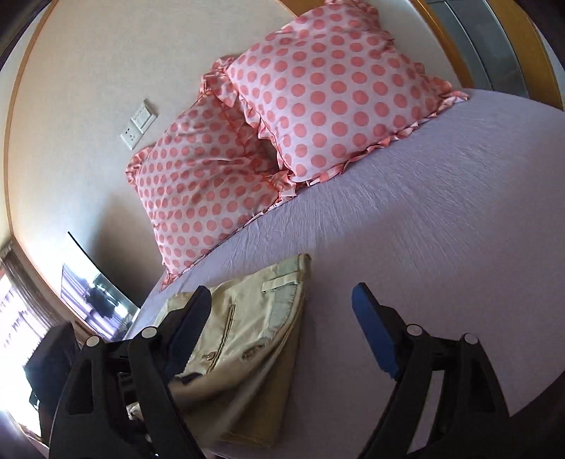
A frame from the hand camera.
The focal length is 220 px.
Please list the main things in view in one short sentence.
The view contains patterned pillows, a bed with a greyish-purple cover, a khaki garment, a beige wall with switches, and black gripper fingers.
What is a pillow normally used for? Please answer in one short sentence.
A pillow is normally used to support the head while a person rests or sleeps.
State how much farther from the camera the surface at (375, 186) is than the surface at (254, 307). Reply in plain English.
It's 70 mm farther away.
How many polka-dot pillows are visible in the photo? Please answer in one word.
Two.
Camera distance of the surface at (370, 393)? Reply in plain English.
Approximately 100 mm.
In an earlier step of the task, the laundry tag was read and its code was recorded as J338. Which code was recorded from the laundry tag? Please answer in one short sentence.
The code recorded from the laundry tag was J338.
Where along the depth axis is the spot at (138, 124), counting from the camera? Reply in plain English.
Maybe 548 mm.
